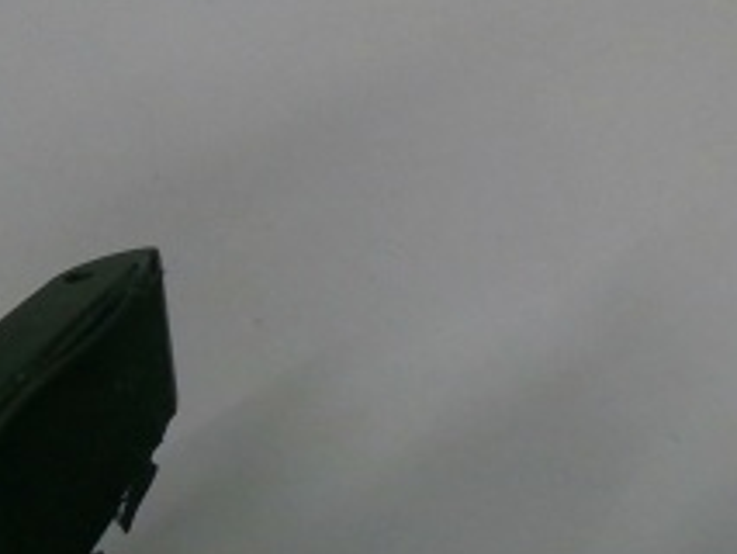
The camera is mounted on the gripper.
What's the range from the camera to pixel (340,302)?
5.4in
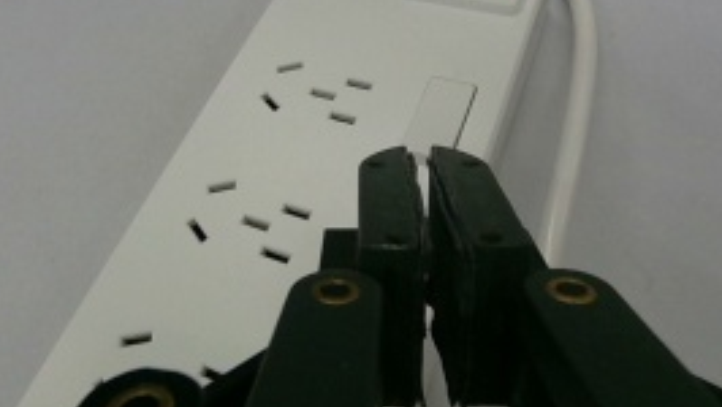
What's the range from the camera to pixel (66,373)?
5.6in
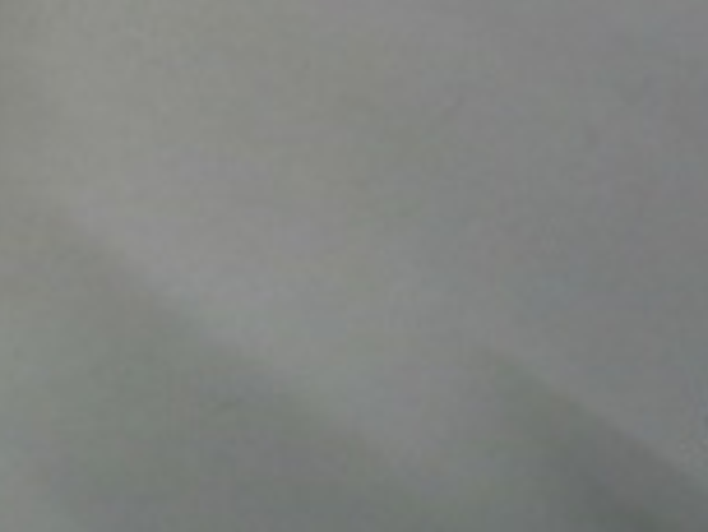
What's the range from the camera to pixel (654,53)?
6.2in
